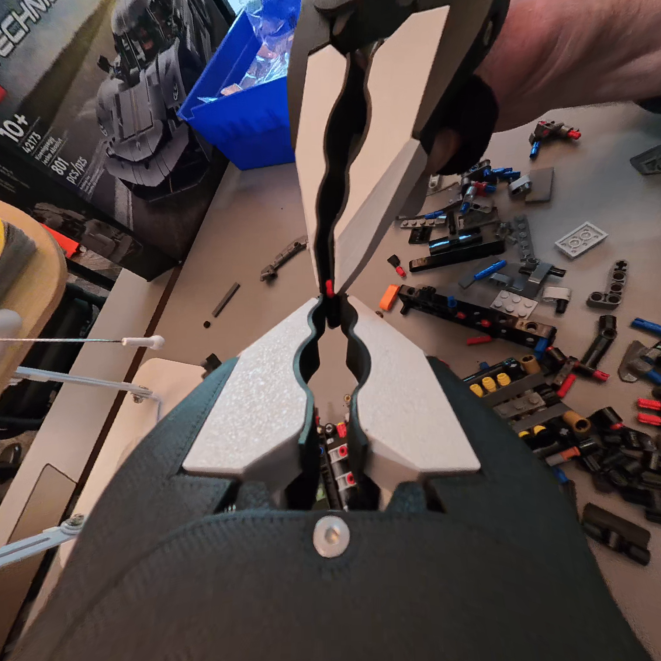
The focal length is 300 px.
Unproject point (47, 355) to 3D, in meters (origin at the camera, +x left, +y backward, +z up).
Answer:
(0.921, -0.980, -0.078)

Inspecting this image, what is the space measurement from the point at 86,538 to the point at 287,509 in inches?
6.45

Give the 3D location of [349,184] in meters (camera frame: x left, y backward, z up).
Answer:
(-0.008, -0.117, 0.058)

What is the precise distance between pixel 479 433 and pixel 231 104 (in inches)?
16.29

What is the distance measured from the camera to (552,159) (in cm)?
23.5

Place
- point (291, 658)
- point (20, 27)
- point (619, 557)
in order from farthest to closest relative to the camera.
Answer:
point (20, 27) > point (619, 557) > point (291, 658)

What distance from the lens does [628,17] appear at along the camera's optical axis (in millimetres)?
126

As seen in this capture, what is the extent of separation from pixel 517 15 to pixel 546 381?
0.179 metres

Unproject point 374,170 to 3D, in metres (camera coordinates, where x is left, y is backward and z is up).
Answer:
(-0.016, -0.111, 0.060)

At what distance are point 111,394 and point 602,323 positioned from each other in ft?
1.666

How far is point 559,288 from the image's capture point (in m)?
0.192

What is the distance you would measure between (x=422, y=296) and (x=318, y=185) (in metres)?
0.120

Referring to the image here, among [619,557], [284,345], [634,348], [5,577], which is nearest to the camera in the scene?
[284,345]

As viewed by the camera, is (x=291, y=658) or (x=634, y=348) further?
(x=634, y=348)

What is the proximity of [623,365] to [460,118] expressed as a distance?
162 millimetres

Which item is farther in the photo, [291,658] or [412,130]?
[412,130]

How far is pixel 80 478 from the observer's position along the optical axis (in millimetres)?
358

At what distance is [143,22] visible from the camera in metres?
0.370

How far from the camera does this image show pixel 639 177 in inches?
7.90

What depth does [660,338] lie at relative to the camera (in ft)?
0.542

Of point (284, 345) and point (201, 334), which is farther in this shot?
point (201, 334)

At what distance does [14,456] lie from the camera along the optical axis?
1708 millimetres

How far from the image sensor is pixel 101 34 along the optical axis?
33.5 cm
